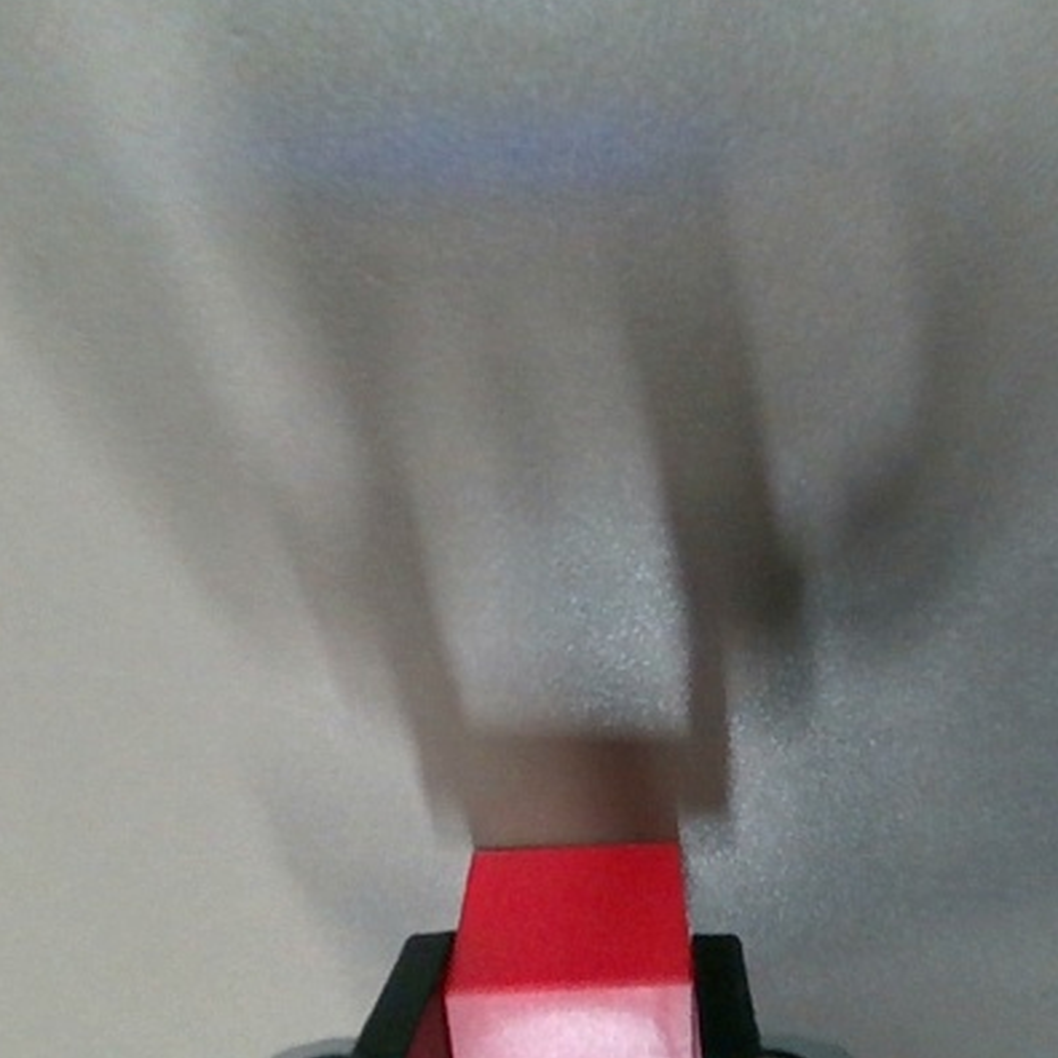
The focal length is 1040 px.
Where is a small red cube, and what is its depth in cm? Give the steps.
Pixel: (571, 968)
Edges: (449, 1016), (692, 1003)
Span in pixels = √((692 - 449)² + (1016 - 1003)²) = 243 px
Actual span ≈ 3.3 cm
Depth = focal length × actual span / span in pixels = 1040 × 3.3 / 243 = 14.1 cm
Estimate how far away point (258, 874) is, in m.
0.18
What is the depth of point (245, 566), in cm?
15.2
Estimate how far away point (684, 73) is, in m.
0.12
